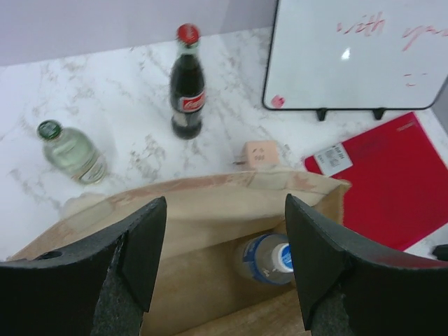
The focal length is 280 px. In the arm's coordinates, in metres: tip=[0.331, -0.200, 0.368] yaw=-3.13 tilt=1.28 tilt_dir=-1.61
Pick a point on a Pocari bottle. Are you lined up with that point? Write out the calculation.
Pocari bottle: at (263, 260)
Where the gripper would land, going straight down: (197, 257)
Error right in the picture ≈ 0.072 m
Error up in the picture ≈ -0.016 m
Picture right, in the arm's axes = (cos(yaw), sin(yaw)) = (cos(-3.13), sin(-3.13)) = (-1.000, -0.012)
Picture up, in the arm's axes = (-sin(yaw), cos(yaw)) = (0.012, -1.000)
Move = error right · picture right + error up · picture up = 0.072 · (-1.000, -0.012) + (-0.016) · (0.012, -1.000) = (-0.072, 0.015) m
Goal = tip + move = (0.331, -0.200) + (-0.072, 0.015) = (0.259, -0.185) m
Distance to move = √((-0.072)² + 0.015²) = 0.074 m
Lined up (within 0.02 m)? 0.074 ≥ 0.02, so no
